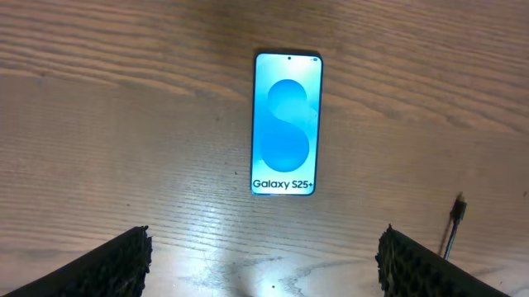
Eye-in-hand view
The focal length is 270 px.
### how far is the hand from the slim blue-screened smartphone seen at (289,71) at the finger tips
approx. 231 millimeters

